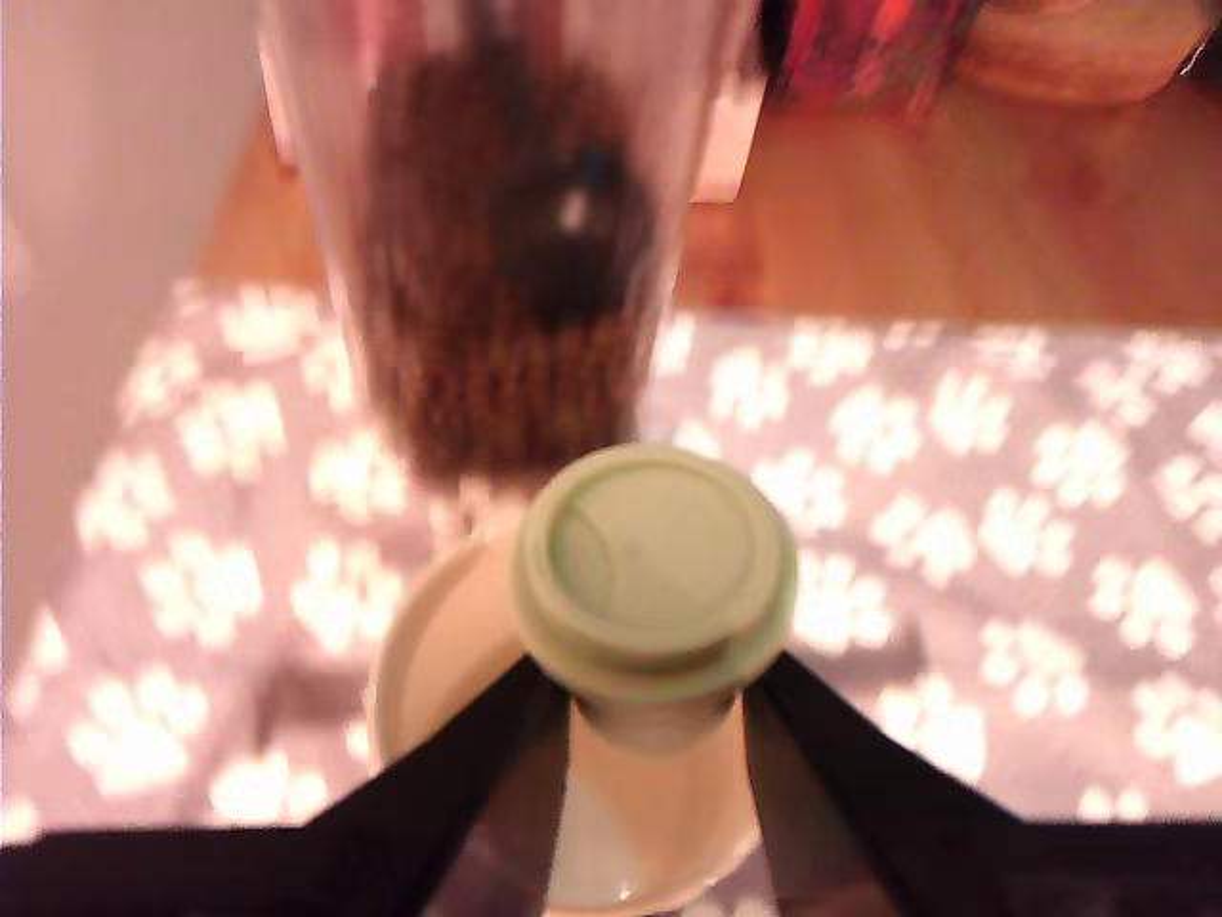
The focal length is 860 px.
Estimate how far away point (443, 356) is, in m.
0.240
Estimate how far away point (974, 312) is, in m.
0.364
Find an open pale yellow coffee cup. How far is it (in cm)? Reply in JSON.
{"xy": [434, 660], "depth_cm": 18.6}
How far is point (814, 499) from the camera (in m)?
0.293
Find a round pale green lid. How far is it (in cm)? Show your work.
Position in the image: (655, 566)
Endpoints: (514, 573), (795, 573)
Span in pixels = 795 - 514 = 281 px
Actual span ~ 3.3 cm
Depth = focal length * actual span / span in pixels = 860 * 3.3 / 281 = 10.1 cm
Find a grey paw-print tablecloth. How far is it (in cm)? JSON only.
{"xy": [995, 518], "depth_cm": 29.6}
